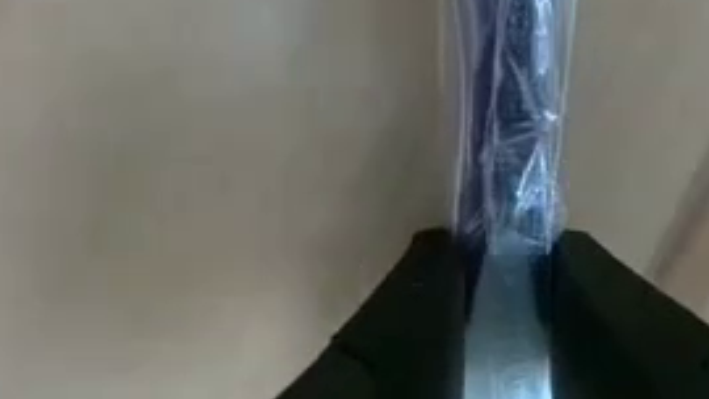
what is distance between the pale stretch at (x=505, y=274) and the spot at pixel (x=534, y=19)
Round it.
Around 3 centimeters, point to point.
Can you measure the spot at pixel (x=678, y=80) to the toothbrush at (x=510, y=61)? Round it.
They're about 2 centimeters apart.
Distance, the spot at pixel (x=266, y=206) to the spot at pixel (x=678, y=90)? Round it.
Roughly 5 centimeters in a straight line.
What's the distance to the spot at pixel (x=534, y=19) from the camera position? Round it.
About 10 centimeters.
